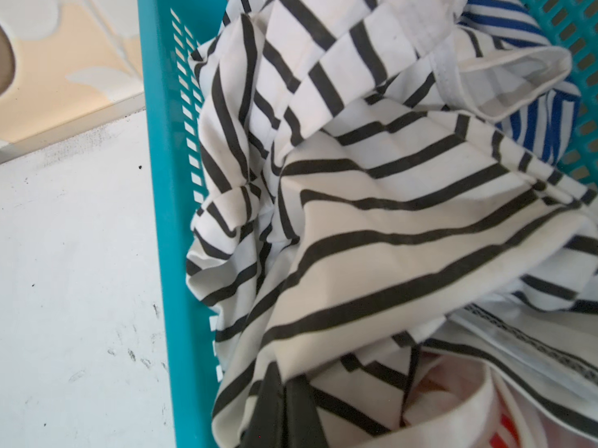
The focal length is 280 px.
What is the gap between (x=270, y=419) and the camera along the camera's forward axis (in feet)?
0.219

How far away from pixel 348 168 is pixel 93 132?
0.943 ft

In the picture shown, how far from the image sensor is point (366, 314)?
0.264ft

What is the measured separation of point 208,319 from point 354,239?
8.1 centimetres

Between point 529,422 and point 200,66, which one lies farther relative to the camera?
point 200,66

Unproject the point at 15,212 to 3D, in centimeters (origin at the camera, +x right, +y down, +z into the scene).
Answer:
(-28.2, -1.1, 25.6)

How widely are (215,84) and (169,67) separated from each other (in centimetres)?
6.6

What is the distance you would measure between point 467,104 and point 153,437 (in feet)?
0.946

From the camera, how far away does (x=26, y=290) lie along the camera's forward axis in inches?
9.34

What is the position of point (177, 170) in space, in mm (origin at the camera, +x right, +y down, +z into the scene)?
(-63, -26, 139)

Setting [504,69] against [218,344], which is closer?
[218,344]

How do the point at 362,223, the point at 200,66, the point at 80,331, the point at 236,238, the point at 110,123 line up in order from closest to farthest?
the point at 362,223 < the point at 236,238 < the point at 200,66 < the point at 80,331 < the point at 110,123

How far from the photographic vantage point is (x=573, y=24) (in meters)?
0.166

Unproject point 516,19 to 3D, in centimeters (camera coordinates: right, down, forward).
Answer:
(13.8, -12.3, 18.2)

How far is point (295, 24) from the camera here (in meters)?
0.100

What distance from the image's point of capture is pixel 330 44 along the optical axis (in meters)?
0.094

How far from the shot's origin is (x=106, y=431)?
207 millimetres

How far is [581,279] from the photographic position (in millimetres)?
102

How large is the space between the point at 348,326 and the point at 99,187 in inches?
10.97

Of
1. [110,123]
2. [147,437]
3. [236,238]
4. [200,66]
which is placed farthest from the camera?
[110,123]

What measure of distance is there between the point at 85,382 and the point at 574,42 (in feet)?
1.322

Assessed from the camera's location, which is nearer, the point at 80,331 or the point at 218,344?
the point at 218,344

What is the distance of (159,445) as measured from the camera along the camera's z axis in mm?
203
